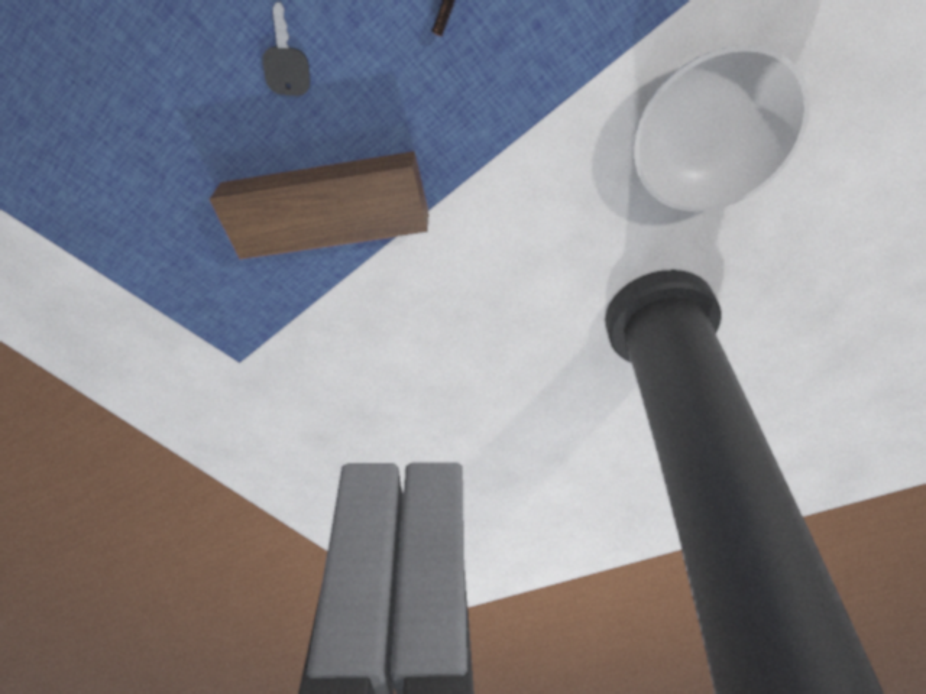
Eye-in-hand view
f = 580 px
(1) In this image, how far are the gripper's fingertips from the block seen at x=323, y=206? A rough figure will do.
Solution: Roughly 313 millimeters
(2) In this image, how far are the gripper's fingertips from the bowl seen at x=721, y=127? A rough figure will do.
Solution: Roughly 358 millimeters
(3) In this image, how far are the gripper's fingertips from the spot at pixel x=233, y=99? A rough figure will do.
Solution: Roughly 341 millimeters
